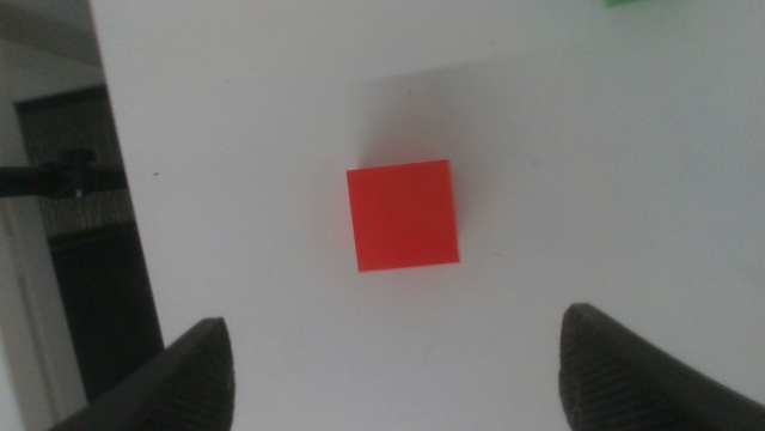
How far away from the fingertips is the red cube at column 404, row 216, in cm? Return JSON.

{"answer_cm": 13.7}

